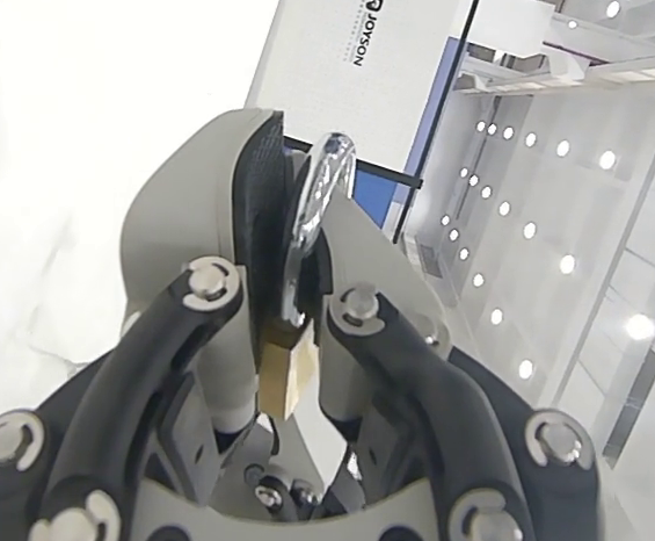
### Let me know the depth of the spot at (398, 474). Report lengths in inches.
Approx. 3.5 inches.

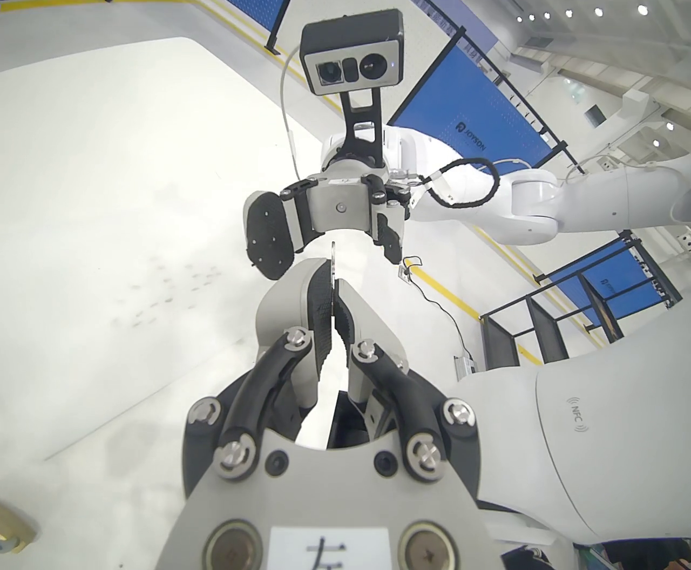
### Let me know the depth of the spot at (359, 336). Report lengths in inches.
Approx. 3.8 inches.

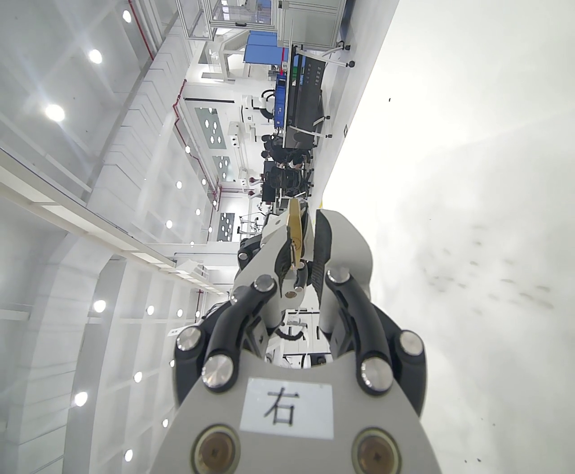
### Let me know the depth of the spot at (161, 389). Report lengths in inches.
Approx. 174.1 inches.

